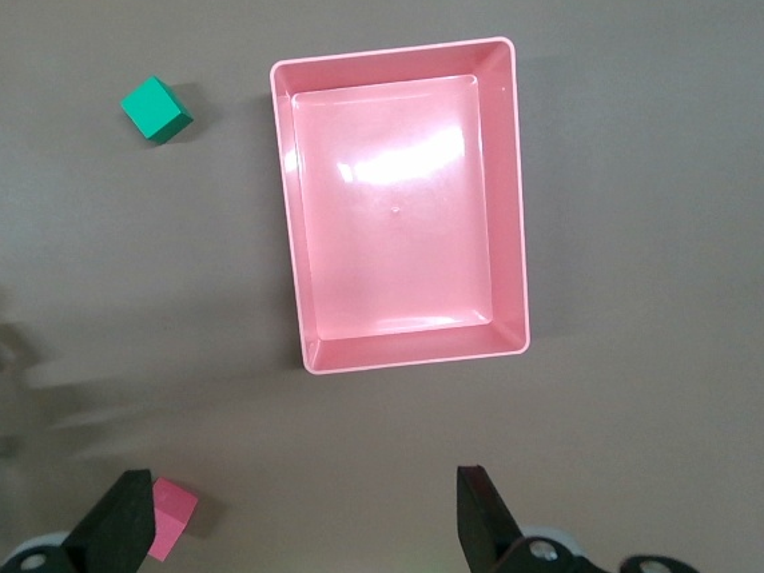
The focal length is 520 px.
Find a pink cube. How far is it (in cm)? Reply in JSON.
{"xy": [174, 504], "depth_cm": 64.8}
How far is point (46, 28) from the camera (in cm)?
59.2
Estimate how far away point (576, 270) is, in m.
0.628
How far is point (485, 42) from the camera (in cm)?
49.0
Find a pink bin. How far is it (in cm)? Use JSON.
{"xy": [400, 154], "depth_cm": 60.8}
